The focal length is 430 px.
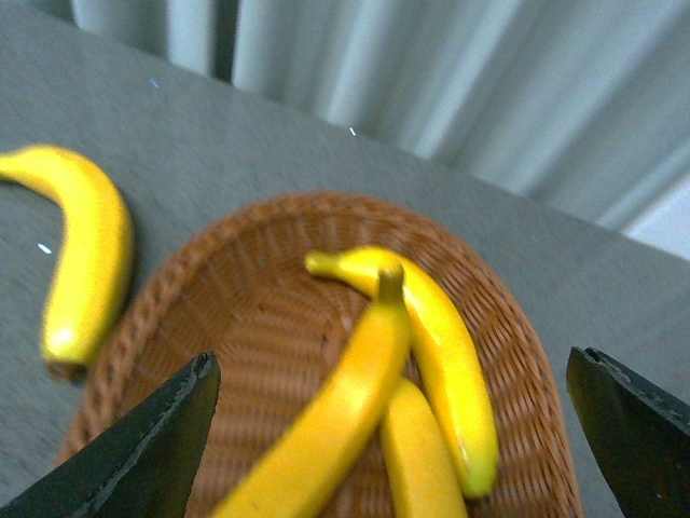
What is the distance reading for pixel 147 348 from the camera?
221mm

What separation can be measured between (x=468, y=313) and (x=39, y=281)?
0.981 feet

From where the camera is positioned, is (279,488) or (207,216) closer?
(279,488)

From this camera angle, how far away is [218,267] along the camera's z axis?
0.894 ft

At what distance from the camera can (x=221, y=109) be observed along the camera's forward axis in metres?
0.45

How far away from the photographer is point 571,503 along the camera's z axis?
0.23m

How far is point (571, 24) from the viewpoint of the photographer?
41.8 cm

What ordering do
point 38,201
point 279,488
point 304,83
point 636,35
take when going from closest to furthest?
point 279,488, point 38,201, point 636,35, point 304,83

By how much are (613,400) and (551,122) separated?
47.9cm

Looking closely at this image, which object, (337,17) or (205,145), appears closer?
(205,145)

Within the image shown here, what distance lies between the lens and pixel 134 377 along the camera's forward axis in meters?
0.21

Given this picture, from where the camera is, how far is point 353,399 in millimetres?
236

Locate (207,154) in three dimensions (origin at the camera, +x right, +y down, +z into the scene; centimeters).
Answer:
(-13.0, -10.3, 40.2)

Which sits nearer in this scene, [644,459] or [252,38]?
[644,459]

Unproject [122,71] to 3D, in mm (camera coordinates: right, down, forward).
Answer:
(-231, -199, 440)

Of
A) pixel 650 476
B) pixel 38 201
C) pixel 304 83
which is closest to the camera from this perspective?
pixel 650 476

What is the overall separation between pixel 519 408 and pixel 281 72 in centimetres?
42.8

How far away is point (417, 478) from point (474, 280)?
0.14m

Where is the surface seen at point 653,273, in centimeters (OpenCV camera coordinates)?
(36.7, 1.1, 50.6)

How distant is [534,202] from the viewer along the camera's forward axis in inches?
20.73

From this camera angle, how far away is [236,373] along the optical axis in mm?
272

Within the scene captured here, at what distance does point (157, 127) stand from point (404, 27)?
10.45 inches

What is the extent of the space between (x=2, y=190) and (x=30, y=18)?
0.26 meters
